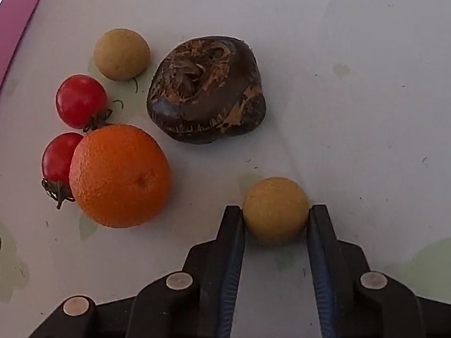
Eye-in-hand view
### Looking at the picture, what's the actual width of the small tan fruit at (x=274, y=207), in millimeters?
23 millimetres

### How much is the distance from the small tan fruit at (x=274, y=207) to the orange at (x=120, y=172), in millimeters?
54 millimetres

